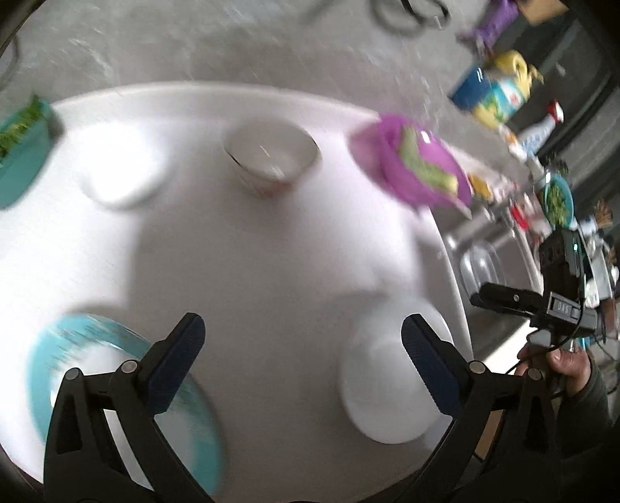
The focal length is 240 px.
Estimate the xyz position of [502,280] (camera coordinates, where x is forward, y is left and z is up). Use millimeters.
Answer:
(727, -813, -133)

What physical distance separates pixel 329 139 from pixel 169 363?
1.410ft

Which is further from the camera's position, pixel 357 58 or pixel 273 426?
pixel 357 58

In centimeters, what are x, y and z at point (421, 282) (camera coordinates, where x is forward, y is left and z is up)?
(32.4, -17.4, -5.1)

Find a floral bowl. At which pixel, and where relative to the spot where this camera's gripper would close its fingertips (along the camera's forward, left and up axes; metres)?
(271, 159), offset (0.205, 0.047, 0.166)

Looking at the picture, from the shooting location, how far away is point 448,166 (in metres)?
0.419

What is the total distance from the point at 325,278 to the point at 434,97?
0.402 metres

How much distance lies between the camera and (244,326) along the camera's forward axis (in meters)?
0.227

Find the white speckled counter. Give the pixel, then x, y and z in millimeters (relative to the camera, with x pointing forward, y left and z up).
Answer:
(252, 271), at (257, 56, -25)

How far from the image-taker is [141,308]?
0.198 metres

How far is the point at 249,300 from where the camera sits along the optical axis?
0.241 m

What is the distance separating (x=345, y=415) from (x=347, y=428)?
0.051 feet

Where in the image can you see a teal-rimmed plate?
(100, 356)

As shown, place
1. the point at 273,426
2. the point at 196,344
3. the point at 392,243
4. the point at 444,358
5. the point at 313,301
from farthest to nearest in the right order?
the point at 392,243
the point at 313,301
the point at 273,426
the point at 196,344
the point at 444,358

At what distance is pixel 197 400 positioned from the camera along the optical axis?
6.72 inches

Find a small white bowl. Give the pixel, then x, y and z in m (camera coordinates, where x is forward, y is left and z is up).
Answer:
(116, 174), at (0.247, 0.259, 0.102)

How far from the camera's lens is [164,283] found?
218mm

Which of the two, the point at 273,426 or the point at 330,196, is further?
the point at 330,196

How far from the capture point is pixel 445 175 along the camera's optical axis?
37.4 centimetres

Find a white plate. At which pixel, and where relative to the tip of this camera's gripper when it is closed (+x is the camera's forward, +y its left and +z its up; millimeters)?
[388, 383], offset (102, -97, -121)

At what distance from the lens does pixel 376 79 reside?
31.1 centimetres

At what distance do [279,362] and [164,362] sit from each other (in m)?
0.171
